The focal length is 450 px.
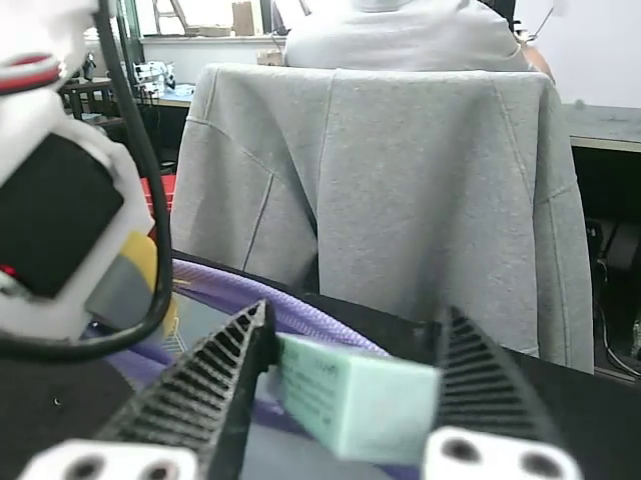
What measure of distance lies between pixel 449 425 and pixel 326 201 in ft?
1.797

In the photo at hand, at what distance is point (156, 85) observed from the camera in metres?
1.926

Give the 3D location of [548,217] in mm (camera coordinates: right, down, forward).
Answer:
(289, -20, 564)

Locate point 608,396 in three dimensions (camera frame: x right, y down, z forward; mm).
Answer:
(226, 125, 349)

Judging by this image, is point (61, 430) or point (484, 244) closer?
point (61, 430)

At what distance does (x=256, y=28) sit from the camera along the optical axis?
197.0 centimetres

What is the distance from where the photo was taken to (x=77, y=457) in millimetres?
73

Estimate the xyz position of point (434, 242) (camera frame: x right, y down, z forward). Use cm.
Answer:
(15.9, 1.2, 60.3)

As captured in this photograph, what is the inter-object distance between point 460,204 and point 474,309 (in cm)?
13.8

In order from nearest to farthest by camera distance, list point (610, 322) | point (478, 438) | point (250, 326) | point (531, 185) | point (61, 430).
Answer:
1. point (478, 438)
2. point (250, 326)
3. point (61, 430)
4. point (531, 185)
5. point (610, 322)

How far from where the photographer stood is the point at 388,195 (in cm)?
59.2

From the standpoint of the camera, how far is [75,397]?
397mm

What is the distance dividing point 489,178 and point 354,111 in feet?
0.612

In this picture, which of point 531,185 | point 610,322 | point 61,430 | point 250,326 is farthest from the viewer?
point 610,322

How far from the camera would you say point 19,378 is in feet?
1.380

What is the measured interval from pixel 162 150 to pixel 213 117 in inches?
55.42

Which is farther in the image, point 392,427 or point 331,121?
point 331,121

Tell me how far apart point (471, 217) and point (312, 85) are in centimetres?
26.5

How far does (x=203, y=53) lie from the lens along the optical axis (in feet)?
6.942

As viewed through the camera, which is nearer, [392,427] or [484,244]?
[392,427]

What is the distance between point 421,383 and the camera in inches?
3.61

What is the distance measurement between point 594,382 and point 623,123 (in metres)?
1.267

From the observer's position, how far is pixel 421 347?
407 mm
